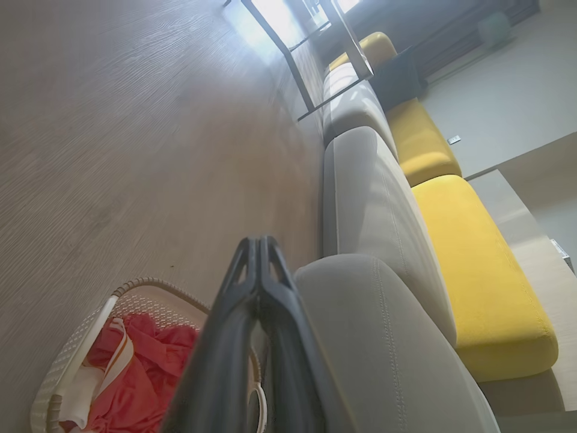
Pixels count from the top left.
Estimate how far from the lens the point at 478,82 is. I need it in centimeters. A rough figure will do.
Roughly 313 cm
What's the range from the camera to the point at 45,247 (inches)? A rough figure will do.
Roughly 17 in
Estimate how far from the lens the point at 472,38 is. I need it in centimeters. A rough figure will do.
Roughly 348 cm
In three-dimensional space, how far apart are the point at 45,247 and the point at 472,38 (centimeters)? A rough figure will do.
Roughly 452 cm
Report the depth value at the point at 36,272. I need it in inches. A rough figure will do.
Roughly 16 in
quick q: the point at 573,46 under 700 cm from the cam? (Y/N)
Y
